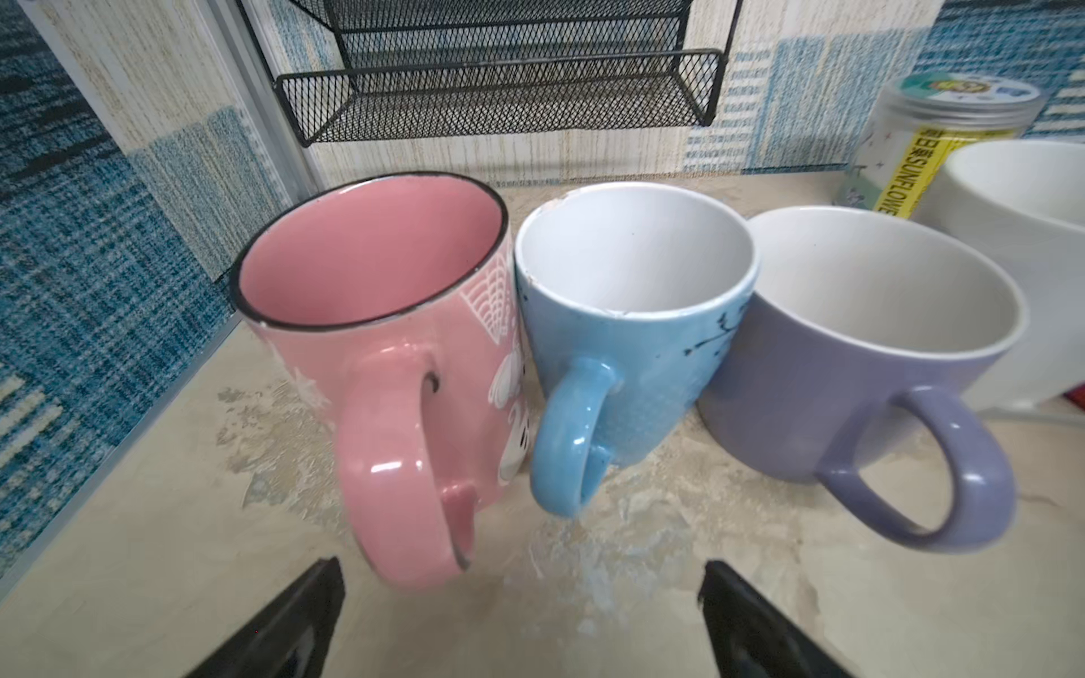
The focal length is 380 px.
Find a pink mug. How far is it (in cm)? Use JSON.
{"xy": [376, 328], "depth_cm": 9.1}
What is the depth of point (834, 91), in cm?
37.5
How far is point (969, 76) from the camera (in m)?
0.274
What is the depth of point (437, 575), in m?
0.084
